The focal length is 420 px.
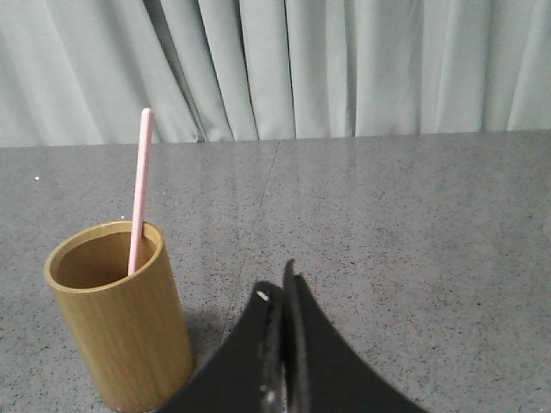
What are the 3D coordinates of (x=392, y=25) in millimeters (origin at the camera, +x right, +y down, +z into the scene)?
(189, -271, 677)

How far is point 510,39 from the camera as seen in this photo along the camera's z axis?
26.24 inches

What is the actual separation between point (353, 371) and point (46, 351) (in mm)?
411

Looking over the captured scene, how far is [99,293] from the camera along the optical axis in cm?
27.3

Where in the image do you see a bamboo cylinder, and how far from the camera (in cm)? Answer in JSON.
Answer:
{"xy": [120, 318], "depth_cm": 28.6}

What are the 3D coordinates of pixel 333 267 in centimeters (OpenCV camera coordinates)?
(6.7, 7.8, 46.7)

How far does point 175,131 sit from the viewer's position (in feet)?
2.69

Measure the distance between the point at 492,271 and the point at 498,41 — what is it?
1.362ft

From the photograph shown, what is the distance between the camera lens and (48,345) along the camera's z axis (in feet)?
1.32

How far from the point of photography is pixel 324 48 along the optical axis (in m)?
0.71

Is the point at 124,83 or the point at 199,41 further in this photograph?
the point at 124,83

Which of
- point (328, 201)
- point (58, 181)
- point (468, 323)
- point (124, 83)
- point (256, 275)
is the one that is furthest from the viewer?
point (124, 83)

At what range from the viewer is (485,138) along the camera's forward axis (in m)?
0.72

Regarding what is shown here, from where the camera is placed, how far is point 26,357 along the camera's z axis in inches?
15.44

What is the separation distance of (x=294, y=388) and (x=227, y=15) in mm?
708

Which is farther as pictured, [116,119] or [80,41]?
[116,119]

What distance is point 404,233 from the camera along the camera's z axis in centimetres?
50.8

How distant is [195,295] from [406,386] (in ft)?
0.73
